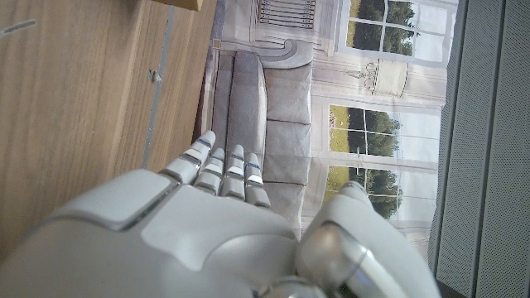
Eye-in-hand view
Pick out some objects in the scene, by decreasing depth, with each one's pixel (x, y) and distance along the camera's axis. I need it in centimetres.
1. gray perforated panel: [467, 166], 112.1 cm
2. printed living room backdrop: [378, 79], 63.5 cm

